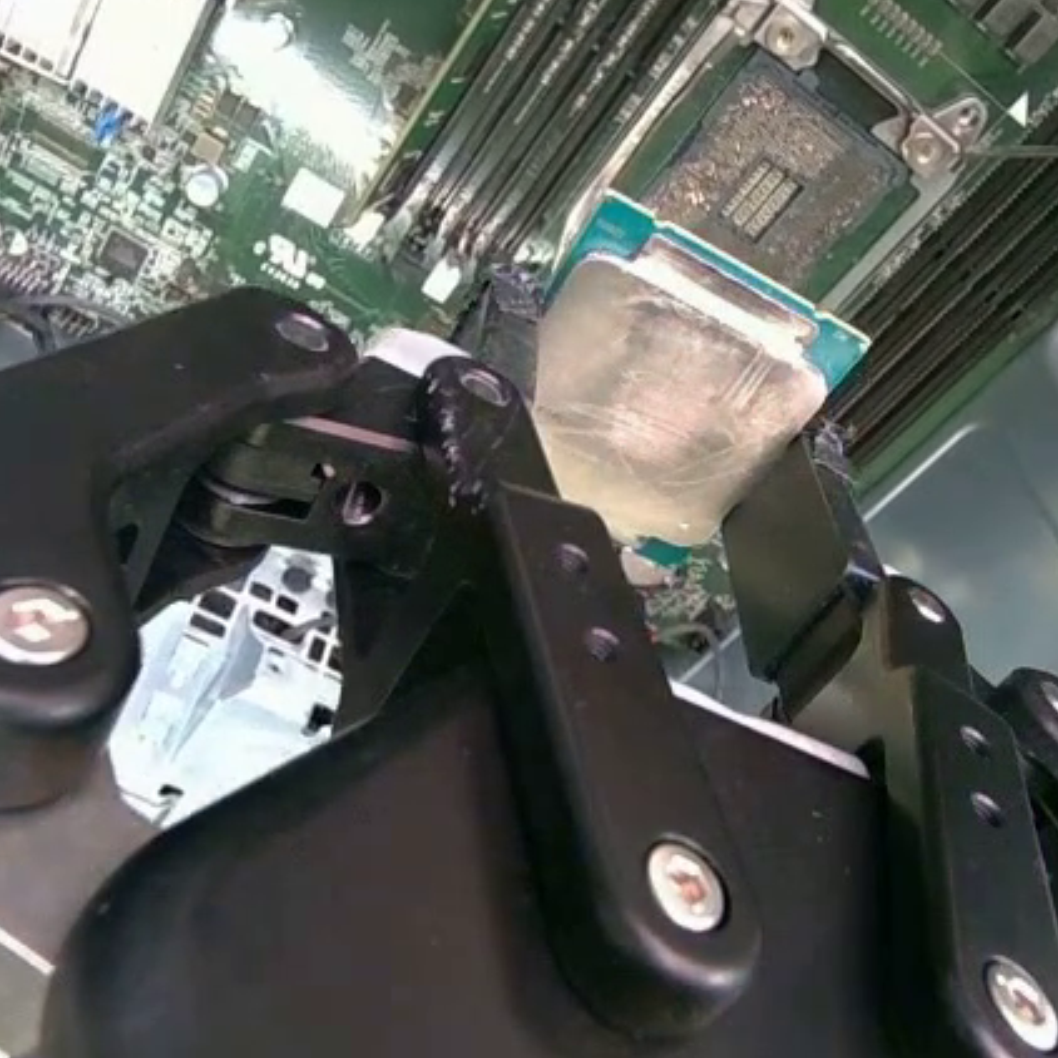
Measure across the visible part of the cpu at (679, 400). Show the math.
Actual size ≈ 4.1 cm
Opposite edges: (542, 320), (776, 456)
Size in pixels = sqrt((776 - 542)^2 + (456 - 320)^2) = 271 px
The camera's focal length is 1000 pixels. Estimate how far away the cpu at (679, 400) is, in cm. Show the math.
Distance from the camera = focal length * actual size / size in pixels = 1000 * 4.1 / 271 = 15.1 cm
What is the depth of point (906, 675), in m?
0.101
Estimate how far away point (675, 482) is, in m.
0.153
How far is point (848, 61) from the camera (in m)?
0.235
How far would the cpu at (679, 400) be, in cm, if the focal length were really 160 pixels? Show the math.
Distance from the camera = focal length * actual size / size in pixels = 160 * 4.1 / 271 = 2.4 cm
